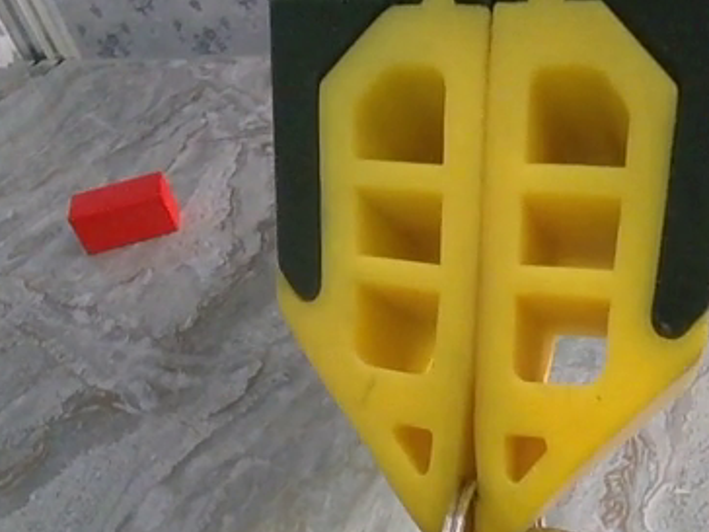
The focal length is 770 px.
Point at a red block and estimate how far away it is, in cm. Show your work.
Pixel: (137, 209)
Edges: (72, 227), (174, 199)
Size in pixels = sqrt((174 - 72)^2 + (227 - 199)^2) = 106 px
Real size ≈ 6.4 cm
Distance = focal length * real size / size in pixels = 770 * 6.4 / 106 = 46.5 cm
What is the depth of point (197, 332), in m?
0.422
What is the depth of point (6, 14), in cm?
76.7
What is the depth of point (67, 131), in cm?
61.9
